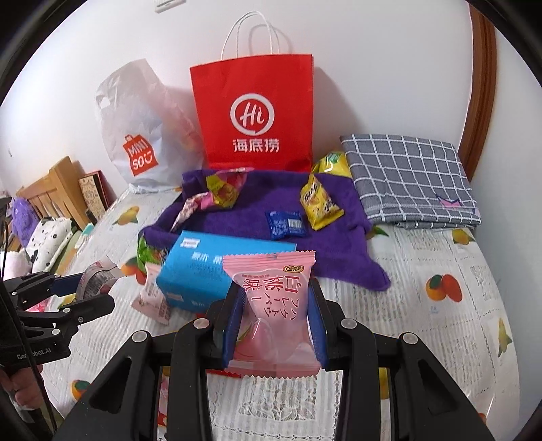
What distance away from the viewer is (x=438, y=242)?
0.30 meters

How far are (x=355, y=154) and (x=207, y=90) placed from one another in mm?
322

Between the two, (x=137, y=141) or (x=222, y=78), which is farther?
(x=137, y=141)

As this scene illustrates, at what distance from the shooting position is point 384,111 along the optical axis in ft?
1.28

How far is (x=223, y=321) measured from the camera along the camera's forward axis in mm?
79

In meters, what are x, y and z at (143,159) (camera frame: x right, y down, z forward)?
(-0.300, -0.163, 0.386)

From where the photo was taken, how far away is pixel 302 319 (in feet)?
0.32

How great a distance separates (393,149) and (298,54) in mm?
291

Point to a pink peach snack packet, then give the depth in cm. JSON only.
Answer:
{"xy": [274, 305], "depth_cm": 9.9}

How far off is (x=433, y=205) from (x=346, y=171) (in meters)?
0.20

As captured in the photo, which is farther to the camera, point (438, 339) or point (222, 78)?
point (222, 78)

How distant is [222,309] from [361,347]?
6.1cm

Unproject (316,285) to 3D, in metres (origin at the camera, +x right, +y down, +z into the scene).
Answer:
(0.022, 0.028, 0.107)

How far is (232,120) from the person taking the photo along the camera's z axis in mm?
356

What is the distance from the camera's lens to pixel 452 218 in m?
0.31

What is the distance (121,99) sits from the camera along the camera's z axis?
10.27 inches

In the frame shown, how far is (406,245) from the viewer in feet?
1.00

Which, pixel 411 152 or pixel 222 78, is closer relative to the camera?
pixel 222 78
